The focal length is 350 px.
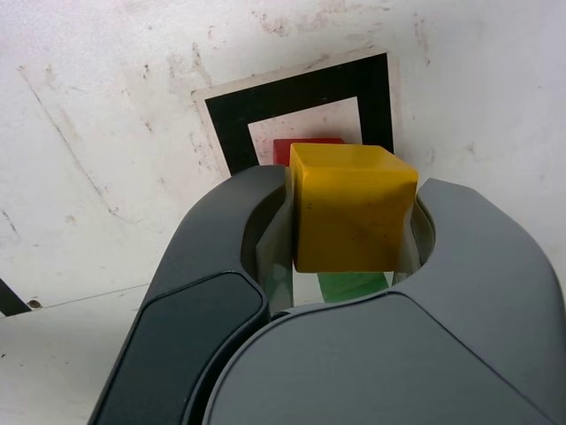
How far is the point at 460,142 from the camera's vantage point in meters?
0.205

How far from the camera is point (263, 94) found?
0.181 meters

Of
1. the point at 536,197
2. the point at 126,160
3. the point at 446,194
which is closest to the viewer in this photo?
the point at 446,194

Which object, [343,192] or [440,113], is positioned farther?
[440,113]

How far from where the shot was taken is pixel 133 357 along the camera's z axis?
2.42 inches

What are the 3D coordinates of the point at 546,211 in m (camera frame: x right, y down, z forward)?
(0.186, -0.001, 0.239)

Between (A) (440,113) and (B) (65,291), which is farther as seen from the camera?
(B) (65,291)

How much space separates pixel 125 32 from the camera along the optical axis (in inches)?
6.29

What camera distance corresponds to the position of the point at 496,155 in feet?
0.697

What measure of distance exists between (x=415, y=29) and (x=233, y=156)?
0.375ft

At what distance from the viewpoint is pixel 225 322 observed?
66 millimetres

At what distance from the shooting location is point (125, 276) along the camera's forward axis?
23.8cm

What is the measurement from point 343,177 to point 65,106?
0.155 metres

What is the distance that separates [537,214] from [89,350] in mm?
352

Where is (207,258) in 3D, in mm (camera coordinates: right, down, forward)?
(-17, 10, 80)

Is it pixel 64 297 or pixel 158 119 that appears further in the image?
pixel 64 297

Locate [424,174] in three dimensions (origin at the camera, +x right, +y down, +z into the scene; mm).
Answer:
(90, -24, 215)

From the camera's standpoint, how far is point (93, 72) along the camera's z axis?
0.168 meters

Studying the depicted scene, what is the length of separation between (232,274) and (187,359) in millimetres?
20

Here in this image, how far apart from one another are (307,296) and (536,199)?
0.569 ft

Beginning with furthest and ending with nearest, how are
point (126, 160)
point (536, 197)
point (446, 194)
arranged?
point (536, 197) > point (126, 160) > point (446, 194)

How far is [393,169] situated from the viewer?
0.101m

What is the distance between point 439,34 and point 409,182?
0.117 meters
